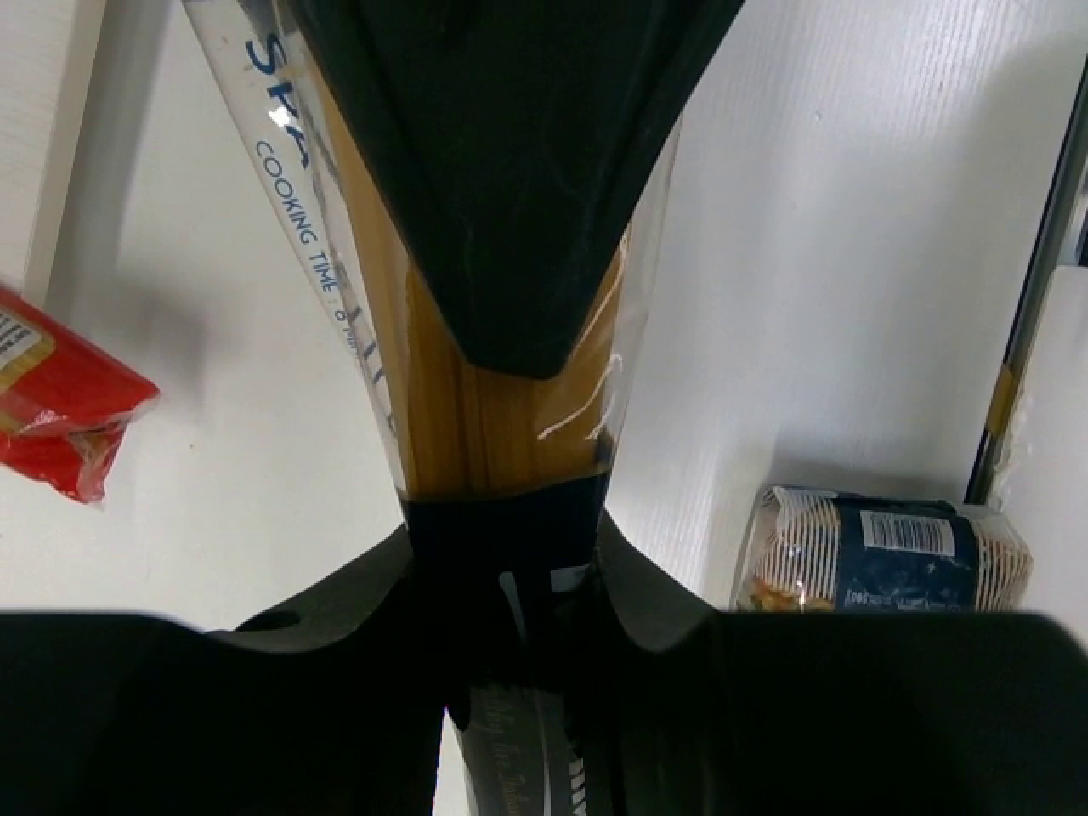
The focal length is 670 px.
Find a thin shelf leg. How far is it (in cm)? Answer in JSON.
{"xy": [1037, 255], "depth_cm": 33.8}
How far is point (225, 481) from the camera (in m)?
0.42
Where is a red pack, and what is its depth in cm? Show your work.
Pixel: (51, 383)
Edge pixels: (10, 466), (81, 337)
Apparent size = sqrt((81 - 10)**2 + (466 - 337)**2) = 147 px
True size ~ 7.0 cm
Depth = focal length * true size / apparent size = 670 * 7.0 / 147 = 31.9 cm
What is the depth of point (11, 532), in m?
0.44
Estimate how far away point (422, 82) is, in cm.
6.3
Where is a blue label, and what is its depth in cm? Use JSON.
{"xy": [886, 553], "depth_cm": 31.7}
